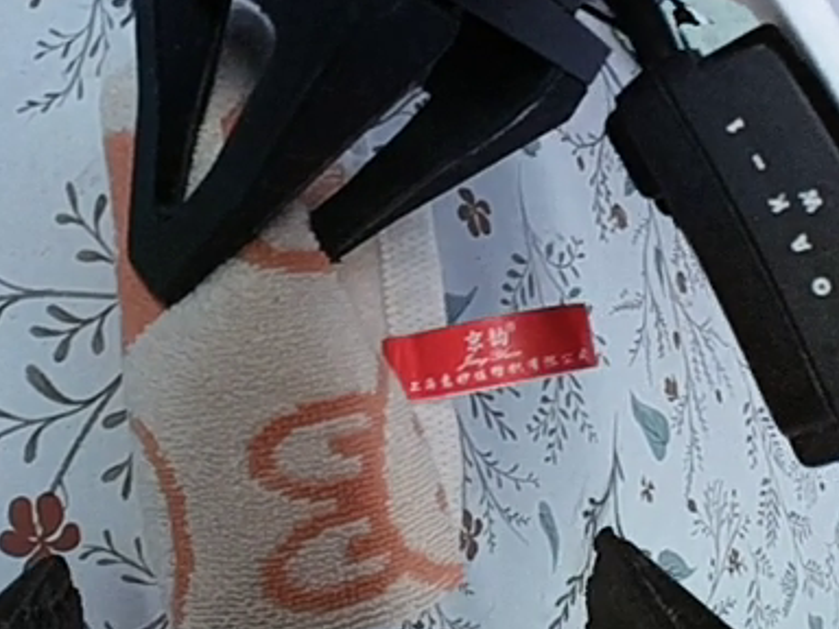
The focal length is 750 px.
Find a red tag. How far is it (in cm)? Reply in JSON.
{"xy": [510, 348], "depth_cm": 15.7}
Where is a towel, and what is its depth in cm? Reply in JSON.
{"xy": [302, 488], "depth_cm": 11.9}
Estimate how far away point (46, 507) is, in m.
0.141
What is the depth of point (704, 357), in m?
0.314
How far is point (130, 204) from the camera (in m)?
0.139
